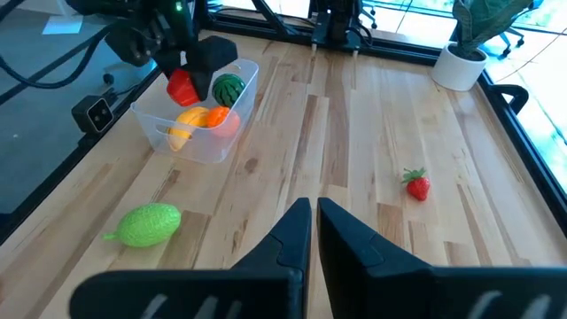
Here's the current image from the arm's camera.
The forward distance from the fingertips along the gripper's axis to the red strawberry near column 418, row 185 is 29 cm.
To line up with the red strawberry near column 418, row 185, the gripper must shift right.
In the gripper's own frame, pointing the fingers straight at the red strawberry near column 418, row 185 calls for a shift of 19 cm to the right and 13 cm down.
